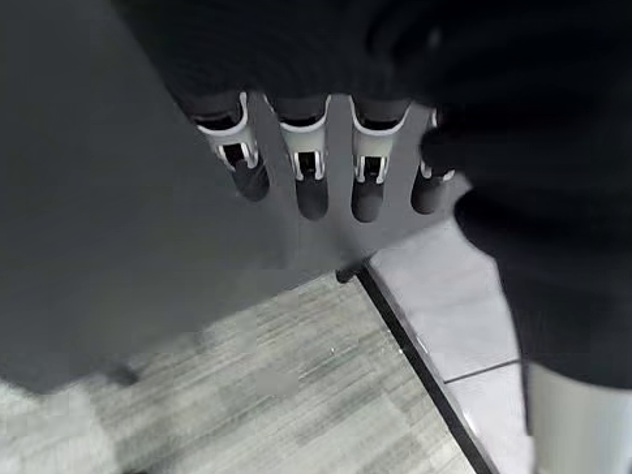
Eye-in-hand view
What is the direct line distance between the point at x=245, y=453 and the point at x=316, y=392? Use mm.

165 millimeters.

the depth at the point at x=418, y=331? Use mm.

852 millimeters.

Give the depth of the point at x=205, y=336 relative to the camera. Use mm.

740 millimeters.

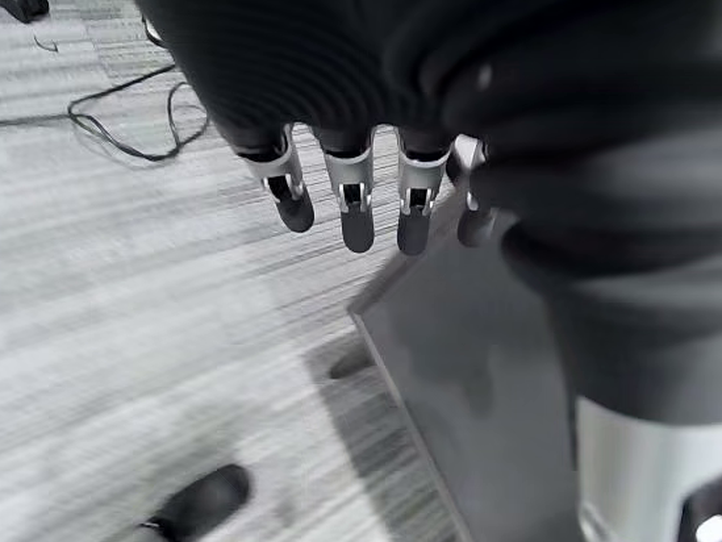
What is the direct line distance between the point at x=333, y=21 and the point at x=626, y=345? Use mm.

71 millimeters.

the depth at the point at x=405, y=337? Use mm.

418 millimeters.

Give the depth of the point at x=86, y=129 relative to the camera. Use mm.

669 millimeters.

